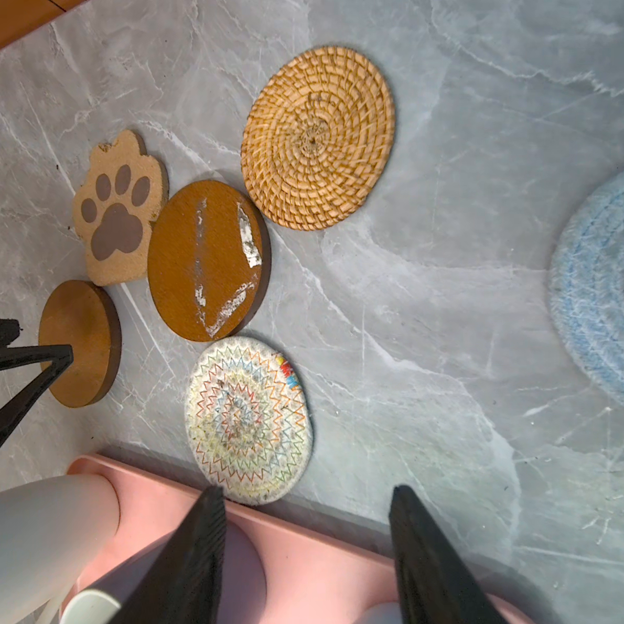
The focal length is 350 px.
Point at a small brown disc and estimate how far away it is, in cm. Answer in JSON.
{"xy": [78, 322], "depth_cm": 31.8}
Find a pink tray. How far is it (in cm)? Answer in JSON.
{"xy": [327, 580], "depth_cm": 21.5}
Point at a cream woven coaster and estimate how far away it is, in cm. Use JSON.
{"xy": [320, 127], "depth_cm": 22.2}
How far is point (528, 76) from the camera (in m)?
0.175
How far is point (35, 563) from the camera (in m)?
0.236
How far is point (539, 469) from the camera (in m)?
0.170
